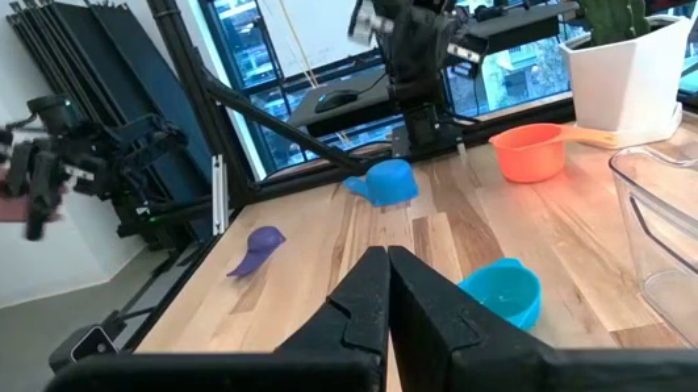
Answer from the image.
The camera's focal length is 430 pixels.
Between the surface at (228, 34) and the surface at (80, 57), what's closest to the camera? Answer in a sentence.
The nearer to the camera, of the surface at (228, 34) and the surface at (80, 57), is the surface at (80, 57).
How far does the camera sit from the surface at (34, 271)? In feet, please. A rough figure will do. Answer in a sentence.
The picture puts the surface at (34, 271) at a depth of 9ft.
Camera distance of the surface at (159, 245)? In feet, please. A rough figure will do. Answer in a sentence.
Judging by eye, the surface at (159, 245) is 10ft from the camera.
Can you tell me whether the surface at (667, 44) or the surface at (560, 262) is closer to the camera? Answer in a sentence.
The surface at (667, 44) and the surface at (560, 262) differ in depth, and the closer of them is the surface at (560, 262).
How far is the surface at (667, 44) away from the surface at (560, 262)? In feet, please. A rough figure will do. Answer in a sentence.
Between the surface at (667, 44) and the surface at (560, 262), the distance is 1ft.
